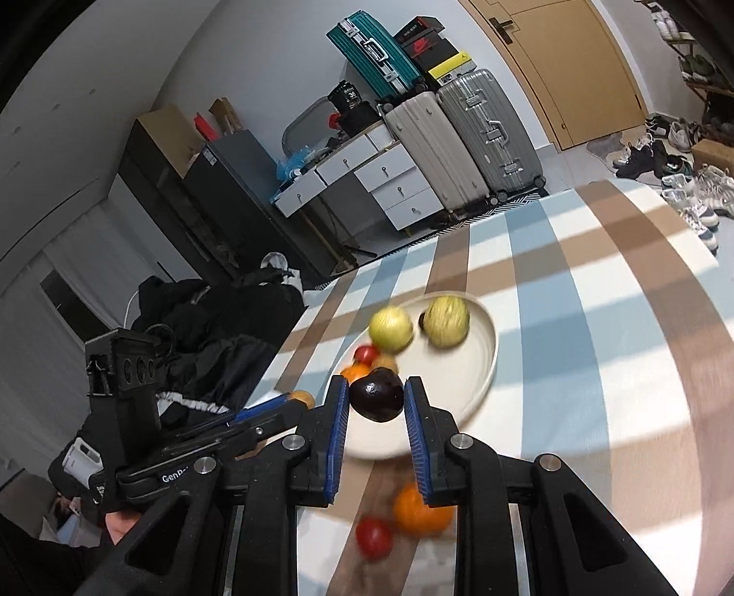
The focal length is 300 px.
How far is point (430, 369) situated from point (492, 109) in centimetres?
149.7

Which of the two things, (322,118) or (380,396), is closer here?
(380,396)

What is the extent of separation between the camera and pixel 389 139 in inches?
59.98

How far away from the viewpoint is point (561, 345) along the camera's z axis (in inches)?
8.08

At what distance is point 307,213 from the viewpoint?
2197 millimetres

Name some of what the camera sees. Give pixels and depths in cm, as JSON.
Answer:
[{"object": "tomato", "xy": [373, 537], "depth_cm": 15.4}, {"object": "dark purple fruit", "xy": [377, 396], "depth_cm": 11.2}, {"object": "plate", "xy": [481, 362], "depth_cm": 24.6}]

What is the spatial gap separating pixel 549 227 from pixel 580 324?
184mm

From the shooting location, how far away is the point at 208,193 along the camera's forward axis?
197.5 centimetres

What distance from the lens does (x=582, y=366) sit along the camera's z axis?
0.582ft

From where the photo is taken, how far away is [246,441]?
0.136 m

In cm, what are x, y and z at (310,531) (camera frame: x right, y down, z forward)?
(-5.4, 21.3, 20.5)

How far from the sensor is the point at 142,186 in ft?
7.109

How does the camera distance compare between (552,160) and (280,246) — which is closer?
(552,160)

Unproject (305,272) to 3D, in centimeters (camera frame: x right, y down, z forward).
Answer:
(-46.9, -20.1, 222.9)

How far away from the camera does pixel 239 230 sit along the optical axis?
214.2 cm

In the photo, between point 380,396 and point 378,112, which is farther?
point 378,112

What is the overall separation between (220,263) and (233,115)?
1396mm

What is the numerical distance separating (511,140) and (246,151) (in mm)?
1873
